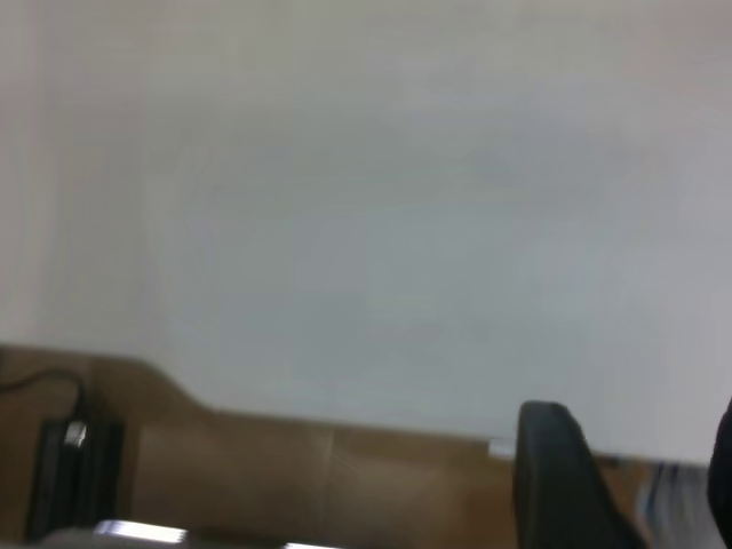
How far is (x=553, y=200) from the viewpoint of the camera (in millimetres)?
433

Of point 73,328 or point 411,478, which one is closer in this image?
point 73,328

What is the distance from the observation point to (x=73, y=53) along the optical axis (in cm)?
48.6

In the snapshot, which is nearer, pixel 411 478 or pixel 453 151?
pixel 453 151

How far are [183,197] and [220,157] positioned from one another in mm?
36

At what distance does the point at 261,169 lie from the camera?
0.46 m

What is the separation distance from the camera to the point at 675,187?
0.43 metres

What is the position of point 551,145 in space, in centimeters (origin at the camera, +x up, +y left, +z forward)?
(8.5, -12.1, 44.1)

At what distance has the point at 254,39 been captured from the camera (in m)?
0.47

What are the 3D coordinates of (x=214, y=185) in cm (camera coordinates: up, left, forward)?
(6.2, 9.5, 45.6)

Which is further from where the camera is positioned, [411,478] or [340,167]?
[411,478]

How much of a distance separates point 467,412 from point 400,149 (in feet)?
0.56

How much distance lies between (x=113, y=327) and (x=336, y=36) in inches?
9.50

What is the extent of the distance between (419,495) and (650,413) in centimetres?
78.0

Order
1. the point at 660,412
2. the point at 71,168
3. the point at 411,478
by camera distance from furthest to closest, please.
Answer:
the point at 411,478 → the point at 71,168 → the point at 660,412

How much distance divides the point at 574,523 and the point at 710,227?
0.39 m

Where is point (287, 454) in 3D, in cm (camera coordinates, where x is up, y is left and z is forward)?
(-28.9, 11.9, 115.4)

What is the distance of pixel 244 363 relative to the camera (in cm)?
42.8

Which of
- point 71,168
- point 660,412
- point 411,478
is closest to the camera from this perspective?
point 660,412

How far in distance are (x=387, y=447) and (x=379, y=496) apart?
0.08m

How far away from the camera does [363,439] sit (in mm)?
1142

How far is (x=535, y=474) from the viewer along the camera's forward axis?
0.320 ft

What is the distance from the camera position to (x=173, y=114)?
0.47 m
